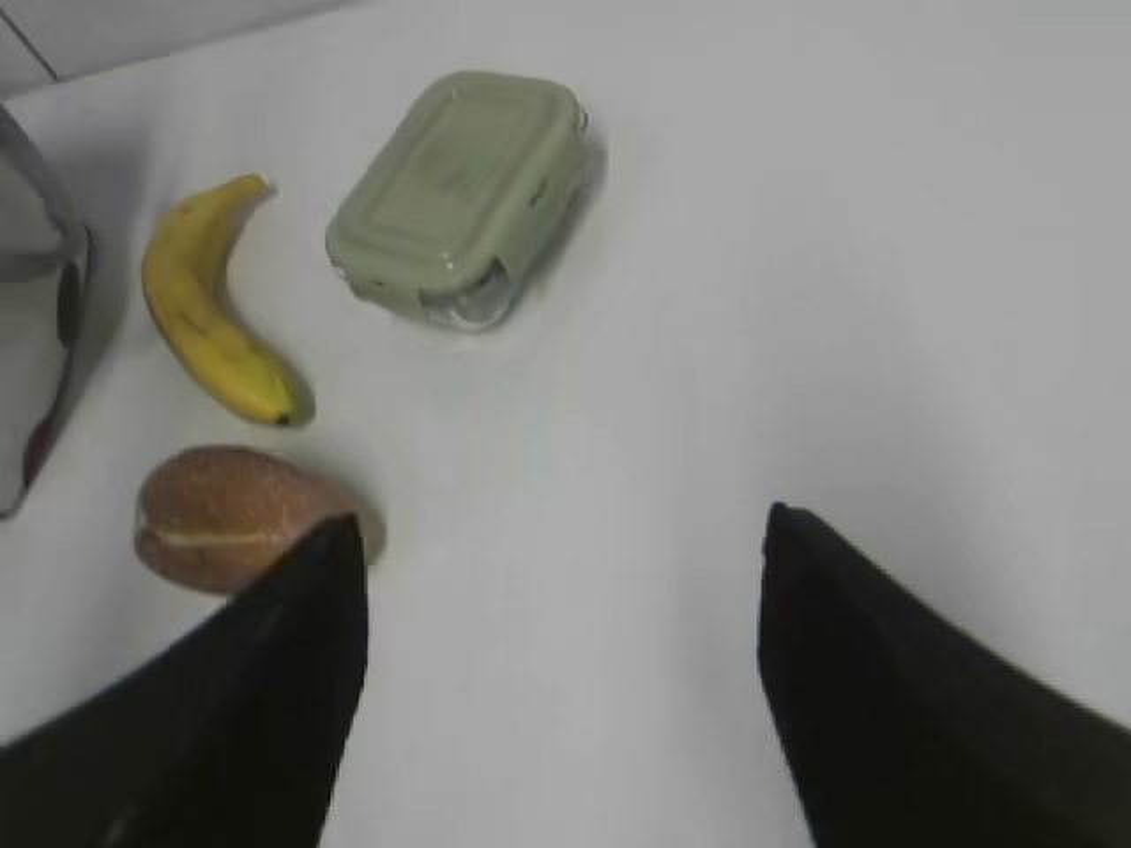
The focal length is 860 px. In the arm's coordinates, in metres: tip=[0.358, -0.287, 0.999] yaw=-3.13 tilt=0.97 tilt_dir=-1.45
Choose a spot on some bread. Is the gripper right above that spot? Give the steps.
Bread: pixel (221, 514)
Where the gripper would land: (652, 779)
Gap right in the image: about -0.174 m
Gap up in the image: about 0.104 m
Image right, in the arm's axes = (cos(yaw), sin(yaw)) = (cos(-3.13), sin(-3.13)) = (-1.000, -0.012)
Image up, in the arm's axes = (-sin(yaw), cos(yaw)) = (0.012, -1.000)
Move = gap right * image right + gap up * image up = -0.174 * (-1.000, -0.012) + 0.104 * (0.012, -1.000) = (0.175, -0.102) m
Target = tip + move = (0.358, -0.287) + (0.175, -0.102) = (0.533, -0.389) m
Distance to move = sqrt(0.175^2 + (-0.102)^2) = 0.203 m
Lined up (within 0.02 m)? 0.203 >= 0.02, so no
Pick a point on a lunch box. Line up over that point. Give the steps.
Lunch box: pixel (460, 186)
Where the gripper would land: (652, 779)
Gap right in the image: about -0.078 m
Gap up in the image: about 0.271 m
Image right, in the arm's axes = (cos(yaw), sin(yaw)) = (cos(-3.13), sin(-3.13)) = (-1.000, -0.012)
Image up, in the arm's axes = (-sin(yaw), cos(yaw)) = (0.012, -1.000)
Move = gap right * image right + gap up * image up = -0.078 * (-1.000, -0.012) + 0.271 * (0.012, -1.000) = (0.081, -0.270) m
Target = tip + move = (0.358, -0.287) + (0.081, -0.270) = (0.439, -0.557) m
Distance to move = sqrt(0.081^2 + (-0.270)^2) = 0.282 m
Lined up before the move (within 0.02 m)? 0.282 >= 0.02, so no
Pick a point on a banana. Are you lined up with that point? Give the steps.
Banana: pixel (204, 318)
Where the gripper would land: (652, 779)
Gap right in the image: about -0.228 m
Gap up in the image: about 0.237 m
Image right, in the arm's axes = (cos(yaw), sin(yaw)) = (cos(-3.13), sin(-3.13)) = (-1.000, -0.012)
Image up, in the arm's axes = (-sin(yaw), cos(yaw)) = (0.012, -1.000)
Move = gap right * image right + gap up * image up = -0.228 * (-1.000, -0.012) + 0.237 * (0.012, -1.000) = (0.231, -0.234) m
Target = tip + move = (0.358, -0.287) + (0.231, -0.234) = (0.589, -0.521) m
Distance to move = sqrt(0.231^2 + (-0.234)^2) = 0.329 m
Lined up (within 0.02 m)? 0.329 >= 0.02, so no
